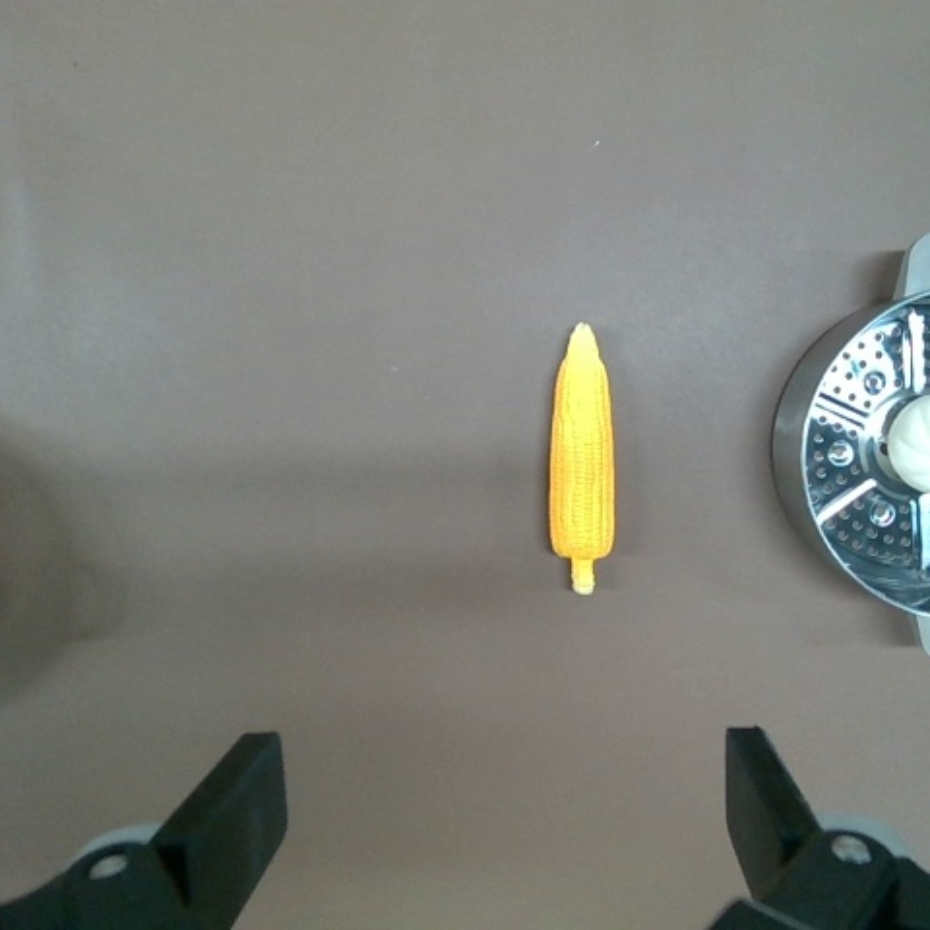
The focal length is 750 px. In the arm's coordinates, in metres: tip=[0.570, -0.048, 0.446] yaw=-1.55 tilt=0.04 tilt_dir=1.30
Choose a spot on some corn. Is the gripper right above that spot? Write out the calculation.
Corn: pixel (580, 464)
Spot straight below the gripper: (556, 491)
Offset right in the image ~ 0.018 m
Offset up in the image ~ 0.021 m
Image right, in the arm's axes = (cos(yaw), sin(yaw)) = (cos(-1.55), sin(-1.55)) = (0.021, -1.000)
Image up, in the arm's axes = (-sin(yaw), cos(yaw)) = (1.000, 0.021)
Move = offset right * image right + offset up * image up = 0.018 * (0.021, -1.000) + 0.021 * (1.000, 0.021) = (0.021, -0.018) m
New position = tip + move = (0.570, -0.048) + (0.021, -0.018) = (0.591, -0.066) m
Distance to move = sqrt(0.021**2 + (-0.018)**2) = 0.028 m
Lined up (within 0.02 m)? 0.028 >= 0.02, so no
